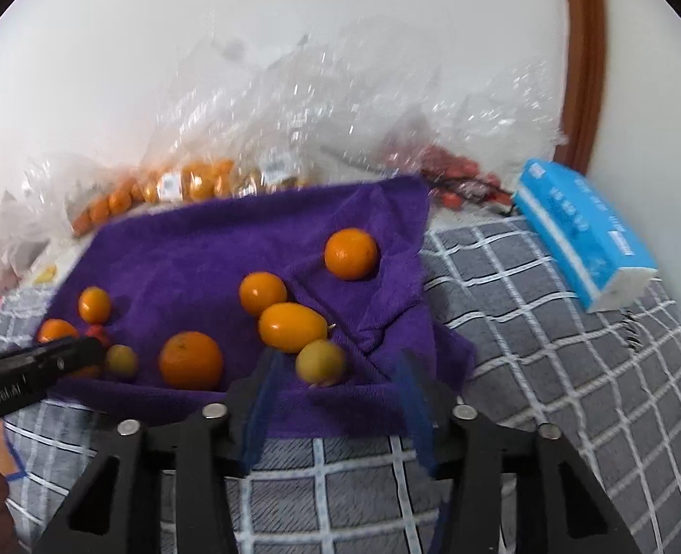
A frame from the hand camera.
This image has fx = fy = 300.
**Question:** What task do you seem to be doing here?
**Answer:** I seem to be picking up or sorting fruit, with my gripper held open near it.

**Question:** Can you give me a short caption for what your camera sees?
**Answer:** Assorted round fruits sit in a cloth-lined container on a checked cover, with plastic bags behind it.

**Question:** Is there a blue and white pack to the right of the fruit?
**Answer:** Yes, a blue and white pack is on the right.

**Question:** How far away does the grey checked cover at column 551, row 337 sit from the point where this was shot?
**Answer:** That's 16.7 cm.

